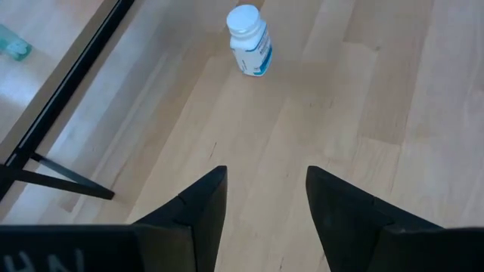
Which side of the gripper jaws is the smooth white plastic cap near (244, 16) on in the image, right or left?

Left.

Straight-line check: does the white bottle lie within 10 centimeters of the fingertips?

No.

